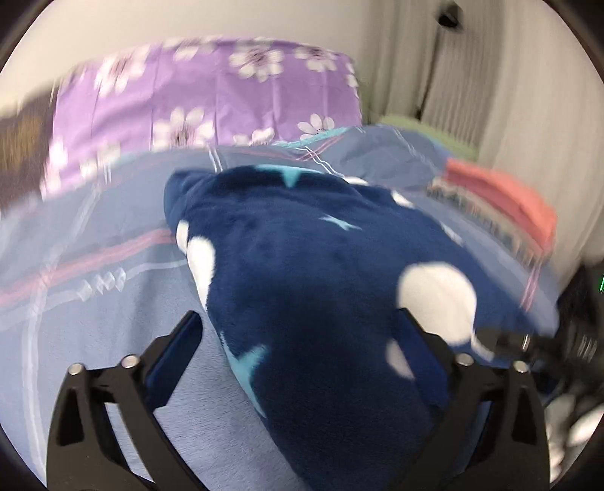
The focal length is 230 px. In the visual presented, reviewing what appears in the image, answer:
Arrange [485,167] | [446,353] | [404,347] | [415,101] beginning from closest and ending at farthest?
[446,353], [404,347], [485,167], [415,101]

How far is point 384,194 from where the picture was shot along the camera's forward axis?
202 millimetres

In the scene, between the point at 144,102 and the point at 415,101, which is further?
the point at 415,101

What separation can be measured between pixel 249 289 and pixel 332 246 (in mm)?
50

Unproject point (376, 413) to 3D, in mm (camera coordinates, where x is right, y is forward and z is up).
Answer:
(32, 75, -69)

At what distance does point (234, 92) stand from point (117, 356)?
3.109 ft

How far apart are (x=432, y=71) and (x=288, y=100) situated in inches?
31.60

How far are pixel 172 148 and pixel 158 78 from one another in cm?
42.7

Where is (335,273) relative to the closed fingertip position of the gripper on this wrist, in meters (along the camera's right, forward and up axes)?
(0.018, -0.016, 0.022)

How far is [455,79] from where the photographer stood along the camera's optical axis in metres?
0.72

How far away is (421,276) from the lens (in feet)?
0.38

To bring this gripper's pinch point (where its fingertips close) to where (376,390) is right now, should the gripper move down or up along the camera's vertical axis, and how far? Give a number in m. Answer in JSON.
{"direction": "down", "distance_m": 0.026}

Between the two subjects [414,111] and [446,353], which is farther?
[414,111]

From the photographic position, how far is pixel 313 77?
2.926 ft

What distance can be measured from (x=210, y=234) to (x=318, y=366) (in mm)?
106

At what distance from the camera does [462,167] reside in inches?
14.35

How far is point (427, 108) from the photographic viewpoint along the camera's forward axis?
941 millimetres

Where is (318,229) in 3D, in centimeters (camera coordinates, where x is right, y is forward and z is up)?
(1.1, 13.8, 1.1)

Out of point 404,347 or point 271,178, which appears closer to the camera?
point 404,347

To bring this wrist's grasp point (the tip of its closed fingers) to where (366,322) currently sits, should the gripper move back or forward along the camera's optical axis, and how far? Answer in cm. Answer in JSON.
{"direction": "back", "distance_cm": 2.9}

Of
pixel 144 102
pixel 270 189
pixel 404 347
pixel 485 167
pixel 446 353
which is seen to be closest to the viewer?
pixel 446 353

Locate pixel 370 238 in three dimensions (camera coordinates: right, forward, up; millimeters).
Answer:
(43, 137, 6)

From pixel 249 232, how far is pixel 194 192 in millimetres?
87

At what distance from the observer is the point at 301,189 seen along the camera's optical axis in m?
0.19

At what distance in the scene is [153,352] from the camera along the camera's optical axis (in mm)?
70

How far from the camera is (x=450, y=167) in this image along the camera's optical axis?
389 millimetres

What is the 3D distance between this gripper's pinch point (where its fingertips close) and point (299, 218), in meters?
0.06
